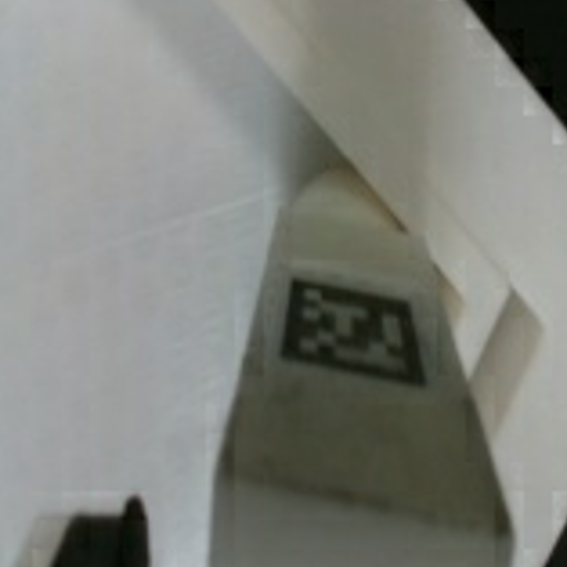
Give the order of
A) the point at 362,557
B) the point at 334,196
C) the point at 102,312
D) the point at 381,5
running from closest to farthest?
the point at 362,557 → the point at 381,5 → the point at 334,196 → the point at 102,312

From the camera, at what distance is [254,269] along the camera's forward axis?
0.145 m

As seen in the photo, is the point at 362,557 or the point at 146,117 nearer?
the point at 362,557

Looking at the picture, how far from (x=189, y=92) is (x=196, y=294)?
0.095 feet

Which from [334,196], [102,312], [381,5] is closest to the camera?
[381,5]

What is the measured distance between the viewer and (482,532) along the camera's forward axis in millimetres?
60

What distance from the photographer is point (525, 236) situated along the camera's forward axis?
112 millimetres

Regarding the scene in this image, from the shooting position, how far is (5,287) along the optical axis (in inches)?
6.02

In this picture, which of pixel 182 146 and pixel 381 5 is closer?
pixel 381 5

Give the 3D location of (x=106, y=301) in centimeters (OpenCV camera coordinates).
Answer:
(-4.5, 0.3, 15.1)

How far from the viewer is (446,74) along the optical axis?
0.108 metres

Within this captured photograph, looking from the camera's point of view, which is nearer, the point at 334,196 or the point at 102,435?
the point at 334,196

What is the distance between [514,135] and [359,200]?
0.111ft

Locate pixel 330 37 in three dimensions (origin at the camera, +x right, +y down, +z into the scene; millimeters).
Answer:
(9, -27, 109)

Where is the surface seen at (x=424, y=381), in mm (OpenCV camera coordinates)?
(19, 8, 77)

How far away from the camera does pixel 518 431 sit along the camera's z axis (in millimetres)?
120

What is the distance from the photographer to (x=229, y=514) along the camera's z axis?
6.2 centimetres

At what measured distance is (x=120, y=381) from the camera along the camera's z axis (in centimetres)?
15.4

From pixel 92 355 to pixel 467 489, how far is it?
0.115 m

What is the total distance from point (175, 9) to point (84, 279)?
4.6 cm

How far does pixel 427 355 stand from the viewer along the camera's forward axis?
8.2 centimetres

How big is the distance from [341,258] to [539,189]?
0.135 feet
